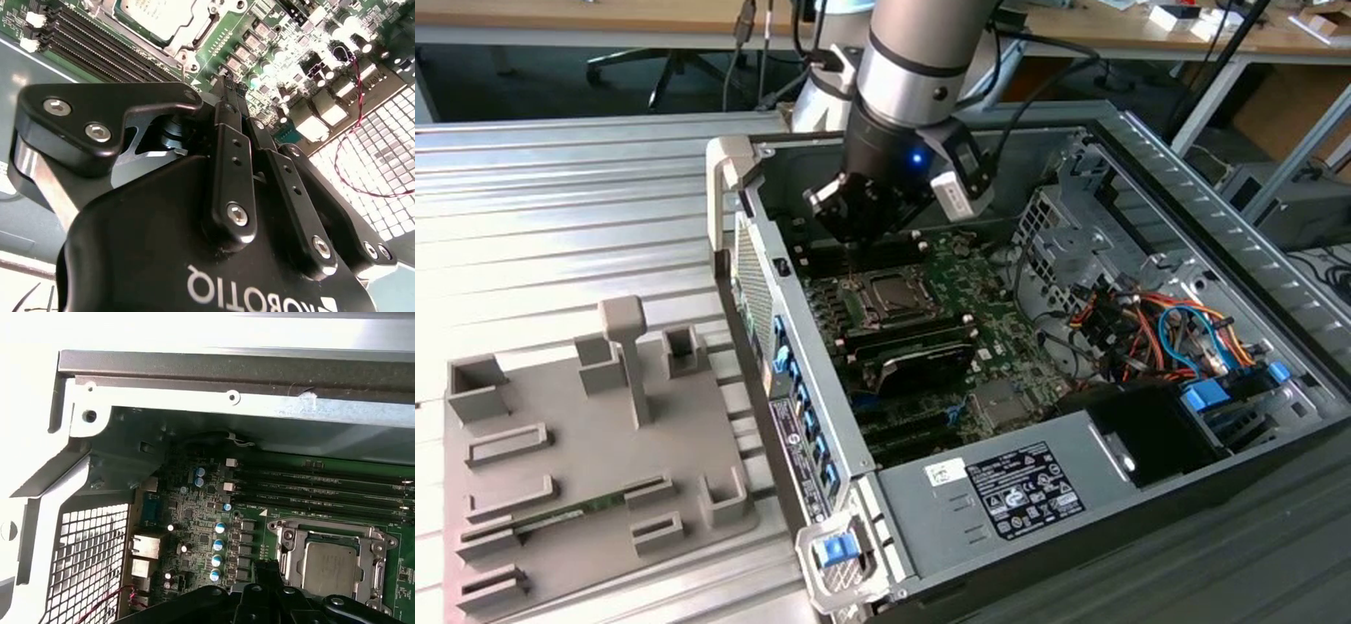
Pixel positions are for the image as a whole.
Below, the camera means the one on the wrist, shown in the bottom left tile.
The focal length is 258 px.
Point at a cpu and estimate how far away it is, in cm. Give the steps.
Pixel: (329, 566)
Endpoints: (301, 567), (359, 572)
Apparent size = sqrt((359 - 301)^2 + (572 - 567)^2) = 58 px
Actual size: about 4.4 cm
Distance from the camera = focal length * actual size / apparent size = 258 * 4.4 / 58 = 19.6 cm
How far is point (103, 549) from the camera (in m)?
0.173
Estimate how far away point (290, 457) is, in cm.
22.0
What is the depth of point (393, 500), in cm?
20.3
